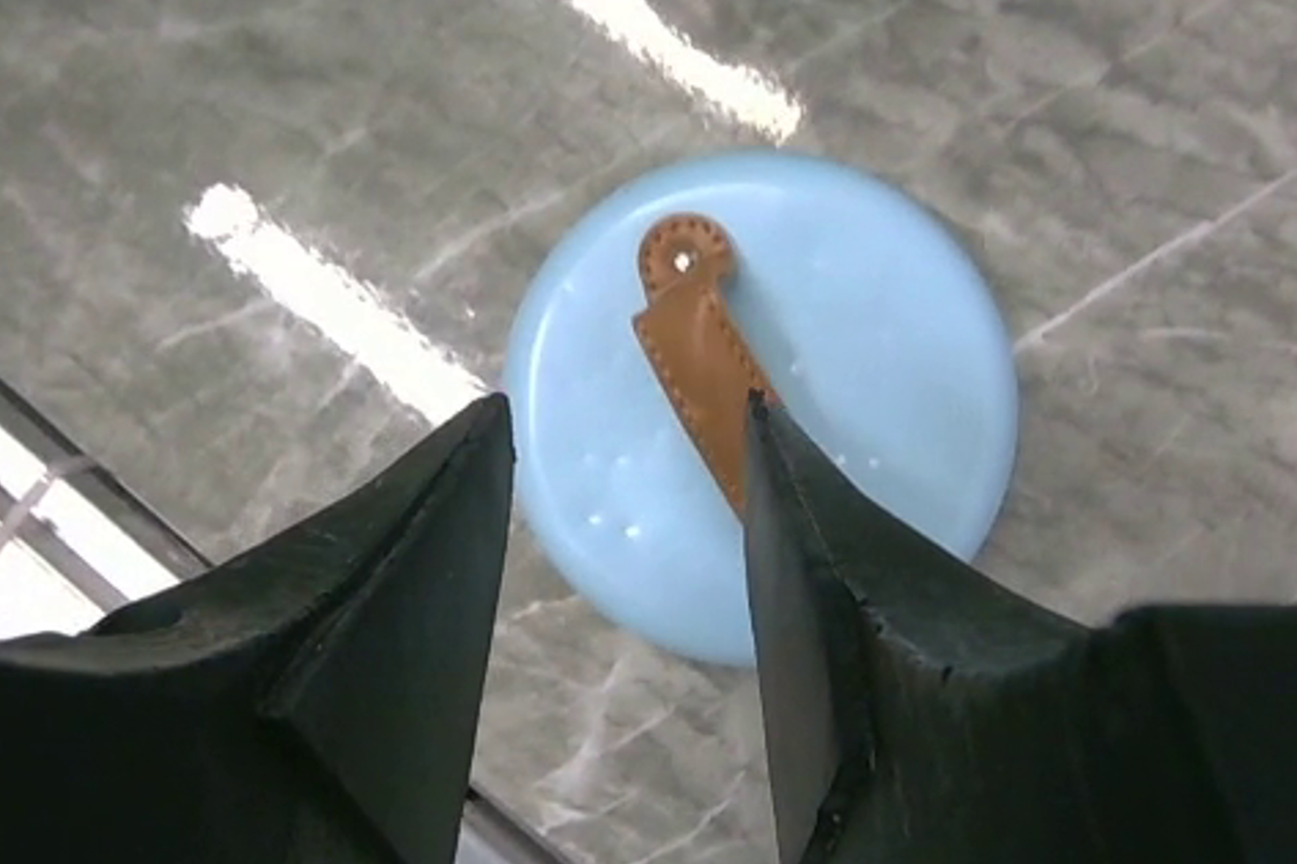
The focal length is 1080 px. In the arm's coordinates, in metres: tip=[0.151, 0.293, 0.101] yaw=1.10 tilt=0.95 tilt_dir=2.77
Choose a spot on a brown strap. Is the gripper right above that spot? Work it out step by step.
Brown strap: pixel (697, 352)
Where the gripper would land: (673, 411)
Error right in the picture ~ 0.004 m
Error up in the picture ~ 0.011 m
Picture right, in the arm's axes = (cos(yaw), sin(yaw)) = (cos(1.10), sin(1.10)) = (0.454, 0.891)
Picture up, in the arm's axes = (-sin(yaw), cos(yaw)) = (-0.891, 0.454)
Move = error right * picture right + error up * picture up = 0.004 * (0.454, 0.891) + 0.011 * (-0.891, 0.454) = (-0.008, 0.009) m
Goal = tip + move = (0.151, 0.293) + (-0.008, 0.009) = (0.143, 0.302) m
Distance to move = sqrt((-0.008)**2 + 0.009**2) = 0.012 m
Lined up (within 0.02 m)? 0.012 < 0.02, so yes
